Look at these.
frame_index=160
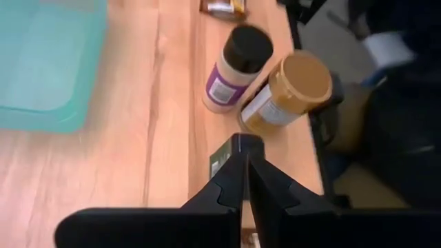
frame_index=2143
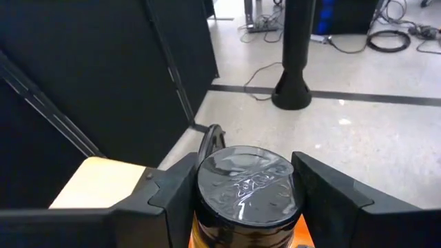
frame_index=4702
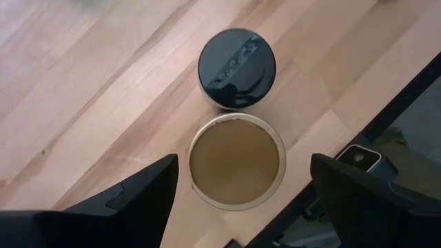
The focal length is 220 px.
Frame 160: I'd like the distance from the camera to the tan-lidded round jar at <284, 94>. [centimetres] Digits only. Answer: 21
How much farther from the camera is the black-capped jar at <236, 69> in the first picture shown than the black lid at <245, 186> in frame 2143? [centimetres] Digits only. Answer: 13
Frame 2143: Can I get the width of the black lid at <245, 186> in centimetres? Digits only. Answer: 4
